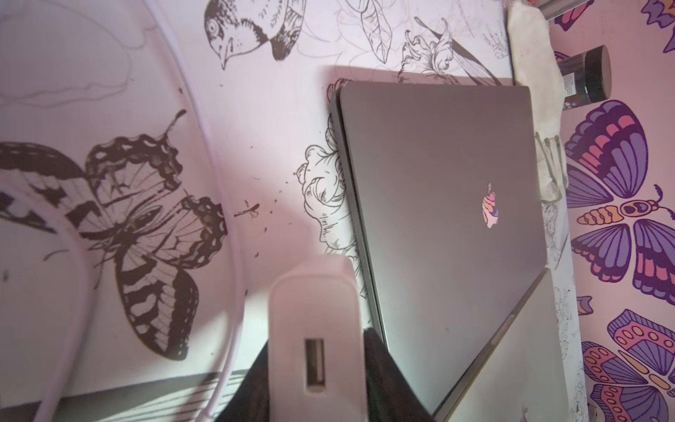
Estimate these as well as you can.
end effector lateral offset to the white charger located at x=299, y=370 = Left: 0.7 centimeters
